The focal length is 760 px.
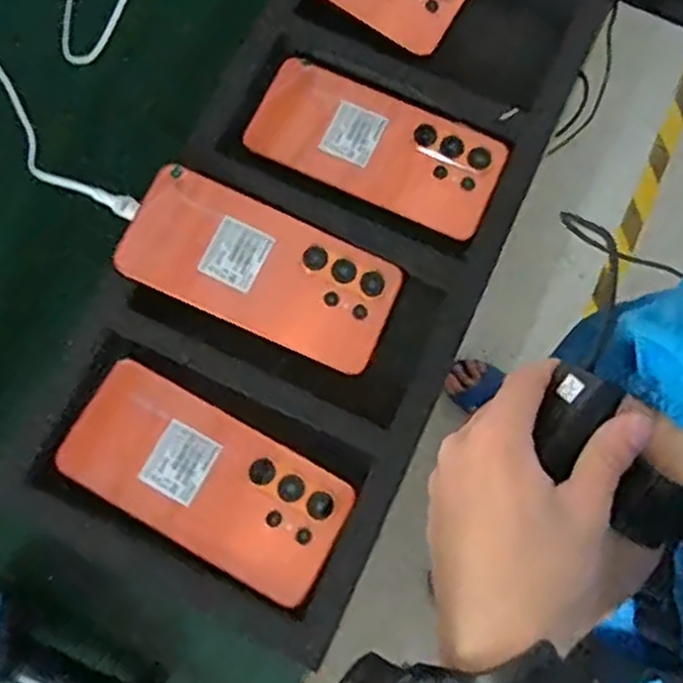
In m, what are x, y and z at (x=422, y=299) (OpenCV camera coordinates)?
(0.053, -0.028, 0.495)

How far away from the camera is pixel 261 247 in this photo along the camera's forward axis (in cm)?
48.9

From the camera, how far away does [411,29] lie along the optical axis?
0.529m

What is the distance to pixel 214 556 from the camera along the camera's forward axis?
463 millimetres

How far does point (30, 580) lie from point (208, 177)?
1.285 feet

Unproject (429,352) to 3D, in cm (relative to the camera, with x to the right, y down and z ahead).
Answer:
(5.7, 0.6, 48.8)

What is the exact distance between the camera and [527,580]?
310 millimetres

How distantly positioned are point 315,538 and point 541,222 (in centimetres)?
115.7

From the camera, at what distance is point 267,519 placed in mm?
468

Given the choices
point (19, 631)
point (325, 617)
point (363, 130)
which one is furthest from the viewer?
point (19, 631)

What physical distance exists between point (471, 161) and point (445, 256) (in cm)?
7.3

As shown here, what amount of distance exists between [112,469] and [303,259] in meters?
0.173

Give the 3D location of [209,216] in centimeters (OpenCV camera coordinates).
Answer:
(-8.6, -8.2, 49.1)

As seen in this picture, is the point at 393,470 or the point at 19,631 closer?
the point at 393,470

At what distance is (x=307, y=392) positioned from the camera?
484mm

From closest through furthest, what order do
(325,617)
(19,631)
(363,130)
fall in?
(325,617)
(363,130)
(19,631)

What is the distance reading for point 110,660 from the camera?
66.7cm

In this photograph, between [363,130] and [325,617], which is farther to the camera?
[363,130]

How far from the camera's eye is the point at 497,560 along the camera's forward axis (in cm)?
31.8

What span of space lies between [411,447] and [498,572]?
0.527 feet

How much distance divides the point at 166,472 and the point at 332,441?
0.334ft

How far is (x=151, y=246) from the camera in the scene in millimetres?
477
